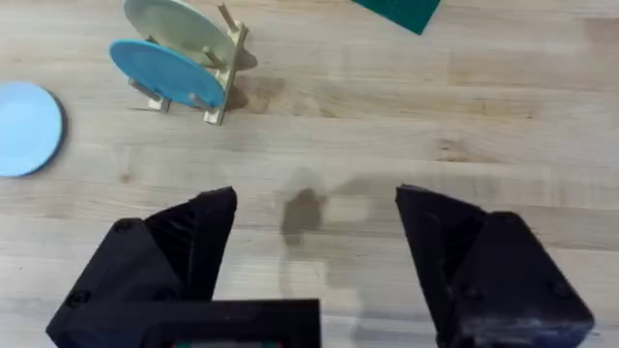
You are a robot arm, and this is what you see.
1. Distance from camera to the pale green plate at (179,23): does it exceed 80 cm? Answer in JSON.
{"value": false}
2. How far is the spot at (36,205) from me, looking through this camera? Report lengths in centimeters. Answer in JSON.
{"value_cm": 41.8}
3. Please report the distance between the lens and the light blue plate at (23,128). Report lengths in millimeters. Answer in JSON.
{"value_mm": 425}
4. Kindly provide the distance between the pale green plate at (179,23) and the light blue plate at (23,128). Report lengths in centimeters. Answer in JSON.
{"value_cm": 24.6}
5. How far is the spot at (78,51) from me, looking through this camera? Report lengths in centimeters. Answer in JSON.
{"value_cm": 43.9}
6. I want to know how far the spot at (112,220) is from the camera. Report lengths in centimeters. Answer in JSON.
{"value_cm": 41.3}
